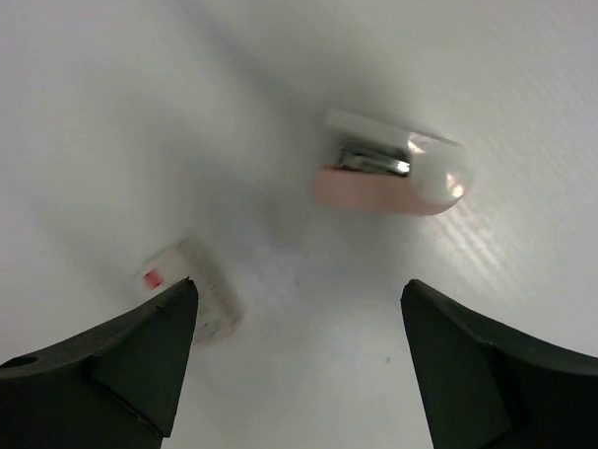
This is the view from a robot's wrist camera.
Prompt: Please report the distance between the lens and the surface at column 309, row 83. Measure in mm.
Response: About 182 mm from the camera.

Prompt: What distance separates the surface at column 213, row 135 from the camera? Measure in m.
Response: The camera is 0.195 m from the surface at column 213, row 135.

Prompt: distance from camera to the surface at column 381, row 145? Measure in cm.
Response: Its depth is about 16.5 cm.

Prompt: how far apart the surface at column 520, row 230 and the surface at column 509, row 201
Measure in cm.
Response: Just about 1.5 cm.

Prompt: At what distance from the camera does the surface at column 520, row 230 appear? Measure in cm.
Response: It's about 18.1 cm away.

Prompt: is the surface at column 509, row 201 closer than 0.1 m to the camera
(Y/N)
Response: N

